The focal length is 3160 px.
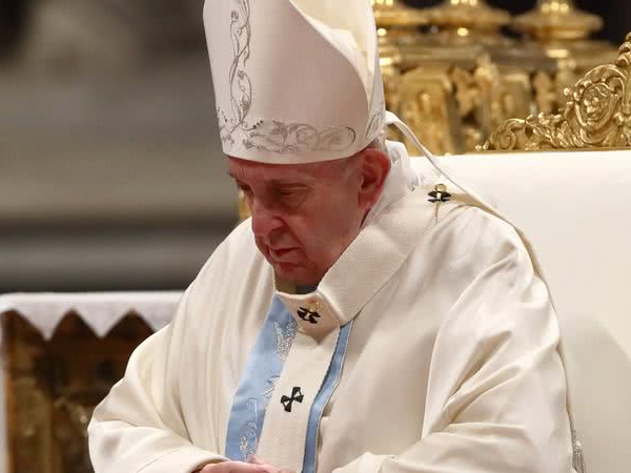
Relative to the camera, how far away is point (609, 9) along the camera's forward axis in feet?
45.6

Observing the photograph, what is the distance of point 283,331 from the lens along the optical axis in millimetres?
5525

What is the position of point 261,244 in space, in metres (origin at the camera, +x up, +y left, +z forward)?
(-0.01, 0.09, 5.20)

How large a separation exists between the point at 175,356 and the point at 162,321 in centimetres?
444

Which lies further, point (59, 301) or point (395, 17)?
point (395, 17)

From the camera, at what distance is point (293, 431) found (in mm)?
5263

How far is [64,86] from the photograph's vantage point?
18583mm

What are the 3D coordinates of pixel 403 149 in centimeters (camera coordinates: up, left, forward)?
(15, -16, 564)

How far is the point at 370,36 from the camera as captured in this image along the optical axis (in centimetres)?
532

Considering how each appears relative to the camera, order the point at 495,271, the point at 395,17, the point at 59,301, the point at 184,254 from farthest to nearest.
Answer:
the point at 184,254 → the point at 395,17 → the point at 59,301 → the point at 495,271

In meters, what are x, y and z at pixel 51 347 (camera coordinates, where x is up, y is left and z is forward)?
(-0.36, 0.87, 10.39)

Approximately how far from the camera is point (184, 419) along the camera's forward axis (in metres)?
5.77

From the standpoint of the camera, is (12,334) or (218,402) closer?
(218,402)

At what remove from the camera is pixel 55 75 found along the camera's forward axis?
1863 cm

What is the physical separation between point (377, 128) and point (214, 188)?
13.0 metres

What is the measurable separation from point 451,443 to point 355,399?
0.44 metres

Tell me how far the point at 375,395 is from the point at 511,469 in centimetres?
49

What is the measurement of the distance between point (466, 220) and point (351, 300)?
263 millimetres

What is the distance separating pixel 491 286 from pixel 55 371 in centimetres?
538

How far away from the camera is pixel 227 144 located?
5346 millimetres

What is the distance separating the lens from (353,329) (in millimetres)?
5371

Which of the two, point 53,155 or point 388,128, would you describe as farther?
point 53,155

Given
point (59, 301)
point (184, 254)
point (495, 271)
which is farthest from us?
point (184, 254)
